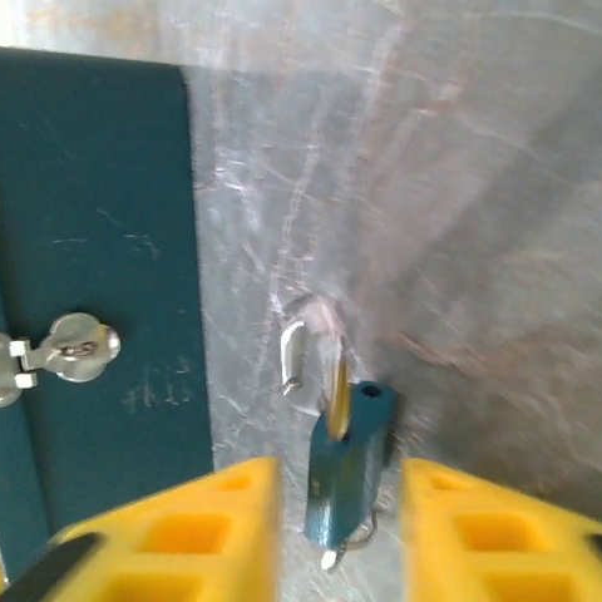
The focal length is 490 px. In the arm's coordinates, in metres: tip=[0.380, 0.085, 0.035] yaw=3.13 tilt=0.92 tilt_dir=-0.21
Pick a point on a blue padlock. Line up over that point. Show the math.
Blue padlock: at (350, 458)
Where the gripper would land: (349, 478)
Gap right in the image ≈ -0.002 m
Gap up in the image ≈ 0.004 m
Image right, in the arm's axes = (cos(yaw), sin(yaw)) = (cos(3.13), sin(3.13)) = (-1.000, 0.012)
Image up, in the arm's axes = (-sin(yaw), cos(yaw)) = (-0.012, -1.000)
Move = gap right × image right + gap up × image up = -0.002 × (-1.000, 0.012) + 0.004 × (-0.012, -1.000) = (0.002, -0.004) m
New position = tip + move = (0.380, 0.085) + (0.002, -0.004) = (0.382, 0.081) m
Distance to move = √(0.002² + (-0.004)²) = 0.004 m
Lined up already (within 0.02 m)? 0.004 < 0.02, so yes
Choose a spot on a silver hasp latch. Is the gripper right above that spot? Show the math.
Silver hasp latch: at (43, 358)
Where the gripper would land: (349, 478)
Gap right in the image ≈ -0.098 m
Gap up in the image ≈ 0.002 m
Image right, in the arm's axes = (cos(yaw), sin(yaw)) = (cos(3.13), sin(3.13)) = (-1.000, 0.012)
Image up, in the arm's axes = (-sin(yaw), cos(yaw)) = (-0.012, -1.000)
Move = gap right × image right + gap up × image up = -0.098 × (-1.000, 0.012) + 0.002 × (-0.012, -1.000) = (0.098, -0.003) m
New position = tip + move = (0.380, 0.085) + (0.098, -0.003) = (0.478, 0.082) m
Distance to move = √(0.098² + (-0.003)²) = 0.098 m
Lined up (within 0.02 m)? 0.098 ≥ 0.02, so no
